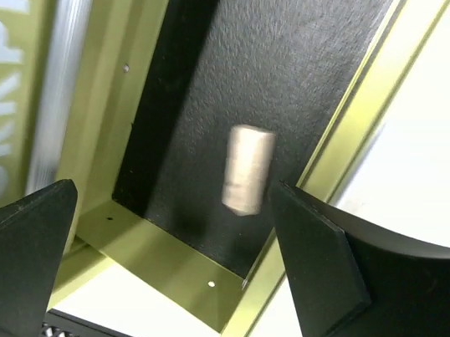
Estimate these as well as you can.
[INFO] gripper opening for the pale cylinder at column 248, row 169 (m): 0.030
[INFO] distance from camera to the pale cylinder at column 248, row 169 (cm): 22.7
